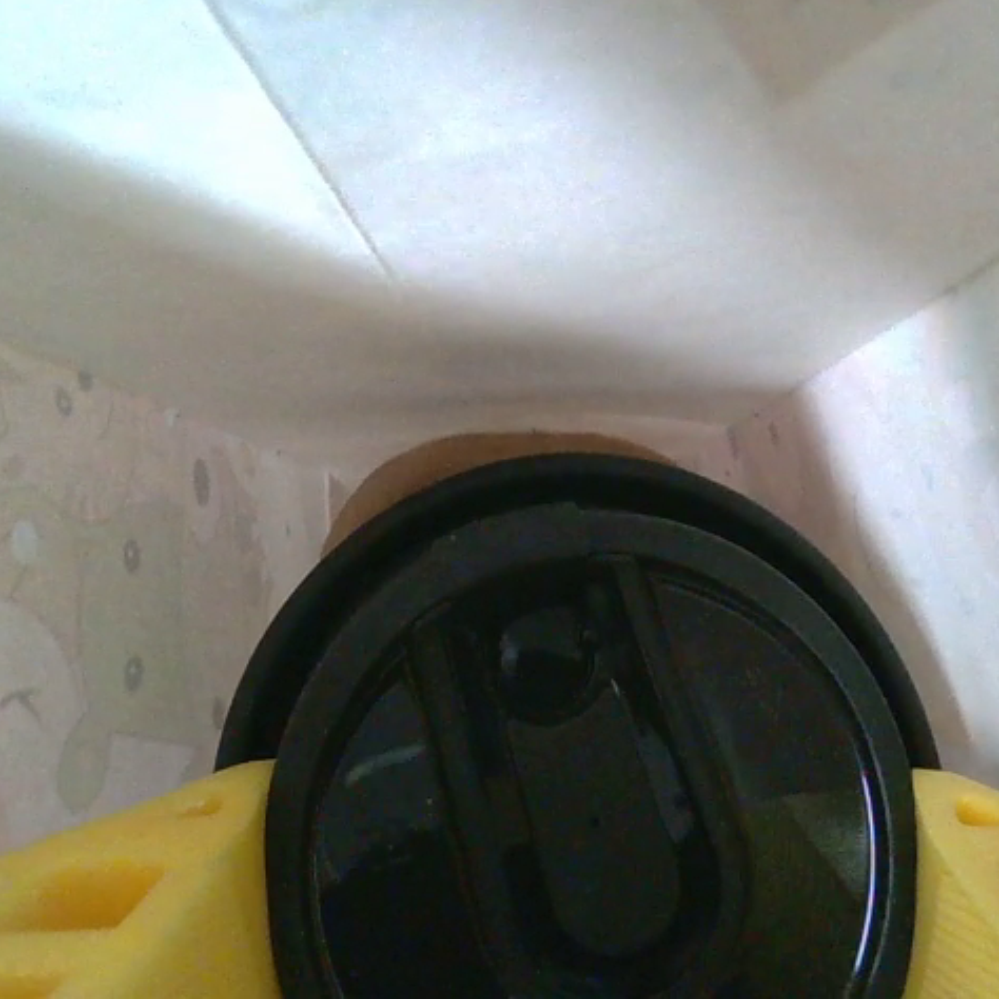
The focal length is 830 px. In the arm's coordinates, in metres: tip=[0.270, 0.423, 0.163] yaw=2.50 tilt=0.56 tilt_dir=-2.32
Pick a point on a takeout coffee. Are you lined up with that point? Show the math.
Takeout coffee: at (586, 749)
Spot straight below the gripper: (589, 815)
Gap right in the image ≈ -0.001 m
Gap up in the image ≈ 0.009 m
Image right, in the arm's axes = (cos(yaw), sin(yaw)) = (cos(2.50), sin(2.50)) = (-0.801, 0.598)
Image up, in the arm's axes = (-sin(yaw), cos(yaw)) = (-0.598, -0.801)
Move = gap right · image right + gap up · image up = -0.001 · (-0.801, 0.598) + 0.009 · (-0.598, -0.801) = (-0.005, -0.008) m
Goal = tip + move = (0.270, 0.423) + (-0.005, -0.008) = (0.265, 0.415) m
Distance to move = √((-0.005)² + (-0.008)²) = 0.009 m
Lined up (within 0.02 m)? 0.009 < 0.02, so yes
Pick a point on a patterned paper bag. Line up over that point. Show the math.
Patterned paper bag: at (546, 199)
Spot straight below the gripper: (589, 815)
Gap right in the image ≈ -0.005 m
Gap up in the image ≈ 0.062 m
Image right, in the arm's axes = (cos(yaw), sin(yaw)) = (cos(2.50), sin(2.50)) = (-0.801, 0.598)
Image up, in the arm's axes = (-sin(yaw), cos(yaw)) = (-0.598, -0.801)
Move = gap right · image right + gap up · image up = -0.005 · (-0.801, 0.598) + 0.062 · (-0.598, -0.801) = (-0.033, -0.053) m
Goal = tip + move = (0.270, 0.423) + (-0.033, -0.053) = (0.237, 0.370) m
Distance to move = √((-0.033)² + (-0.053)²) = 0.062 m
Lined up before moving (within 0.02 m)? 0.062 ≥ 0.02, so no
